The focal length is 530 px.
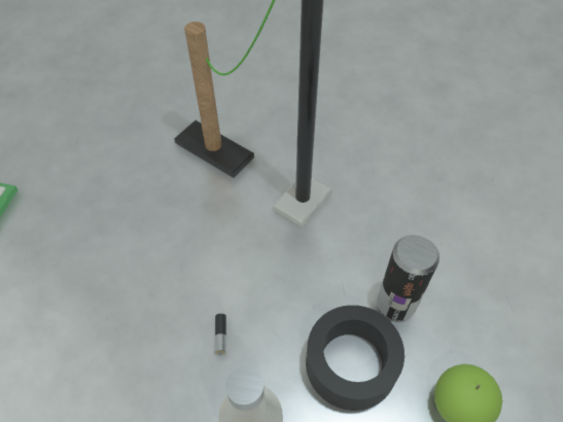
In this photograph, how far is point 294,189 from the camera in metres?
0.801

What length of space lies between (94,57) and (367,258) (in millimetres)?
644

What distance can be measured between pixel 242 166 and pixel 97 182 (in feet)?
0.743

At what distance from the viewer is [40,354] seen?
0.670 meters

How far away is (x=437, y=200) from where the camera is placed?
80.8cm

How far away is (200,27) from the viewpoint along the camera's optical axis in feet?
2.223

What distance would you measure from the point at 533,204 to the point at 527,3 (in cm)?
52.8

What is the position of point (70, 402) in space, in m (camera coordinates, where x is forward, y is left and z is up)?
(0.635, 0.253, -0.230)

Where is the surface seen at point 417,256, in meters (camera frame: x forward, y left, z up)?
(0.595, -0.153, -0.052)

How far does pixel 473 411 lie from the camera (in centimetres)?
56.7

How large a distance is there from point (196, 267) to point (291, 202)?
0.555 feet

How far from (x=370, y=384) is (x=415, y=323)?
0.424 ft

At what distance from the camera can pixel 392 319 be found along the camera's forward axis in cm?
68.9

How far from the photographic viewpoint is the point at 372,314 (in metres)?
0.648

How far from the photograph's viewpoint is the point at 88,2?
110.2 centimetres

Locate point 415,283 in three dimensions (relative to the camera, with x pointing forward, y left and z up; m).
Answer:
(0.604, -0.153, -0.083)

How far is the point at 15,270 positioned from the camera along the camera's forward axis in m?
0.740
